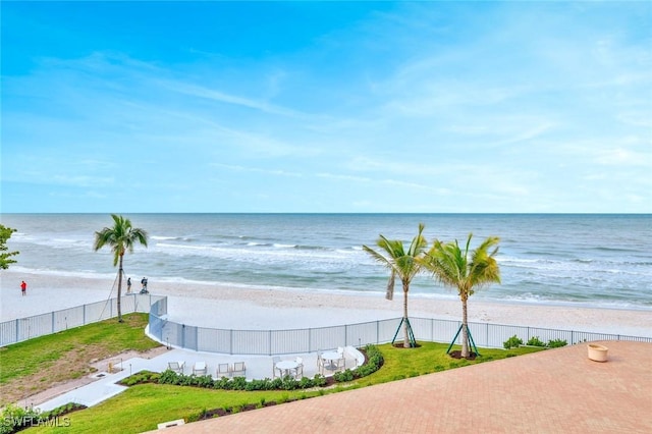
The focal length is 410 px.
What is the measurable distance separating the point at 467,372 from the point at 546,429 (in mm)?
3916

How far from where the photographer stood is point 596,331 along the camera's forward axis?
2252 centimetres

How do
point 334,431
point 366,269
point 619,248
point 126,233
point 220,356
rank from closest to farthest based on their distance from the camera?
point 334,431, point 220,356, point 126,233, point 366,269, point 619,248

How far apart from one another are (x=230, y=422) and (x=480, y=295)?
29745mm

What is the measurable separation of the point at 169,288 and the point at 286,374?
81.6 ft

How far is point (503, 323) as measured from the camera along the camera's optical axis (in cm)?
2488

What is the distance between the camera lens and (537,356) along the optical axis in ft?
46.8

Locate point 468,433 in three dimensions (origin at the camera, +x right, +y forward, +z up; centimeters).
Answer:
(298, 865, -453)

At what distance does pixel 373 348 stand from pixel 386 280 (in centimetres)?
2569

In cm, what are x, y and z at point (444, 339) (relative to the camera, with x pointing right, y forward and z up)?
(563, 1958, -582)

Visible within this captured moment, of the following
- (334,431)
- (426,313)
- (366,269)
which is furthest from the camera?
(366,269)

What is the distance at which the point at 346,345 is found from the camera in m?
18.1

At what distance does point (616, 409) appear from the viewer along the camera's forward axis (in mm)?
10031

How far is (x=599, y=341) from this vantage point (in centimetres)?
1598

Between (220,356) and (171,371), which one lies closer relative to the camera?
(171,371)

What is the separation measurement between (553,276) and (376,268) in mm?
18633

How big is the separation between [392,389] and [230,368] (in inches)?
253

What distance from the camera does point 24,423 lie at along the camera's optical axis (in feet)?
34.5

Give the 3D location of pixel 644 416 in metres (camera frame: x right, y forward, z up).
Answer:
(7.45, 9.66, -4.66)

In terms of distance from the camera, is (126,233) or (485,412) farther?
(126,233)

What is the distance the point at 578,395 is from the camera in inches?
423

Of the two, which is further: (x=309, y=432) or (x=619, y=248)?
(x=619, y=248)

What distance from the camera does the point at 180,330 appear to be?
17797 millimetres
